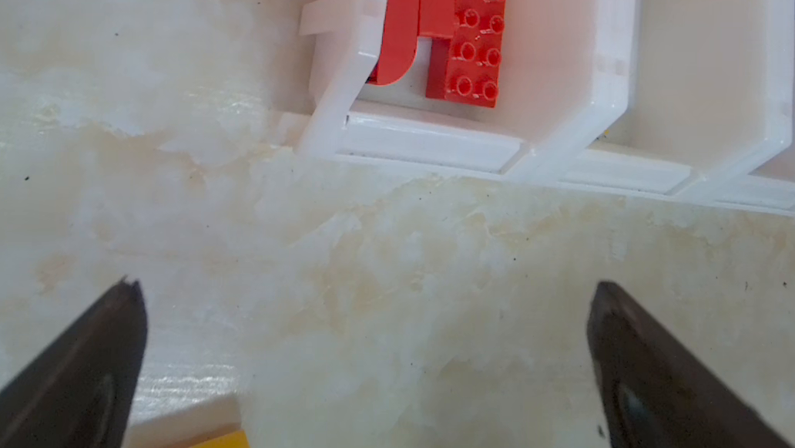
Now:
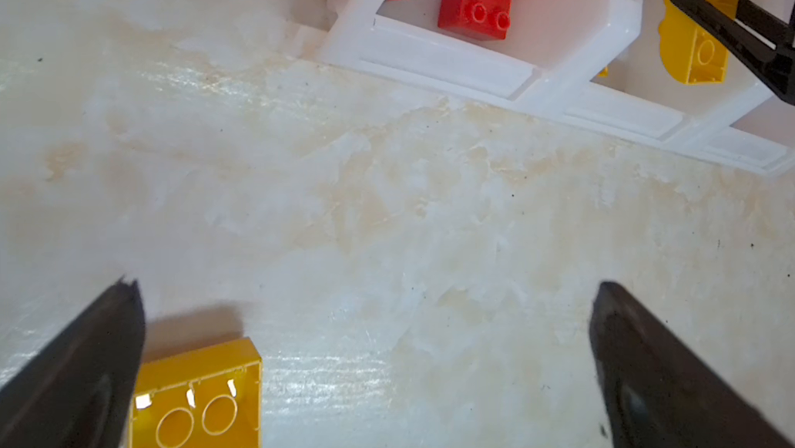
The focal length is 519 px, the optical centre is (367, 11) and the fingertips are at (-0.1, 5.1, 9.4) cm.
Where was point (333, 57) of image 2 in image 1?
[313, 150]
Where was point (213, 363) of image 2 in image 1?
out of view
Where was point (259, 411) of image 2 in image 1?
out of view
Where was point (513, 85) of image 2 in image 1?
[501, 161]
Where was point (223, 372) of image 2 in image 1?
out of view
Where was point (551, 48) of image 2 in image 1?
[539, 123]
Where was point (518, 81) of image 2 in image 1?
[506, 156]
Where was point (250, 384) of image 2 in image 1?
out of view
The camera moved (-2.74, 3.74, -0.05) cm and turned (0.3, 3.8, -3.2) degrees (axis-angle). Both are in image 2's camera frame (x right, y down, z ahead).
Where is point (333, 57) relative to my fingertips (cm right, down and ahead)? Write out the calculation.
In image 1: (313, 150)
Lens distortion: small
With the camera's turn undone = (313, 150) rotated by (-0.3, -3.8, 3.2) degrees = (270, 150)
Shift in y = 150 - 57 = 93 px
Pixels from centre = 150 - 11 = 139 px
Depth = (focal length * move down - pixels from centre * move ahead) / shift = (519 * 3.74 - 139 * (-0.05)) / 93 = (1941.06 - (-6.95)) / 93 = 1948.01 / 93 = 20.9 cm
Right of the camera = (x - centre x) * depth / focal length = (333 - 367) * 20.9 / 519 = -1.4 cm
Down from the camera = (y - centre y) * depth / focal length = (57 - 11) * 20.9 / 519 = 1.9 cm
Offset = (right, down, depth) - fingertips = (-1.4, 1.9, 20.9) - (-0.1, 5.1, 9.4) = (-1.3, -3.2, 11.5) cm
Between the fingers? no
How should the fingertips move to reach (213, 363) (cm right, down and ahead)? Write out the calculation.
In image 1: out of view, so can't triangulate
Depth: about 20.1 cm
Right of the camera: about -6.0 cm
Down from the camera: about 12.8 cm
Offset = (right, down, depth) - fingertips = (-6.0, 12.8, 20.1) - (-0.1, 5.1, 9.4) = (-5.9, 7.7, 10.7) cm
Between the fingers? no
